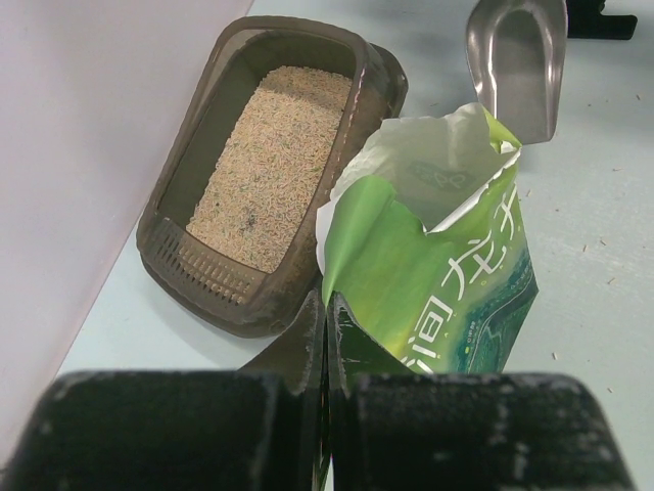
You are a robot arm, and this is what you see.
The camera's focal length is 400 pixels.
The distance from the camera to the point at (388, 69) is 41cm.
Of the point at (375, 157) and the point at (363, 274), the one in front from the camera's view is the point at (363, 274).
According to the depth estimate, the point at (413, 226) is 18cm from the camera.
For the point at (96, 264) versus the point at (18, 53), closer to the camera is the point at (18, 53).
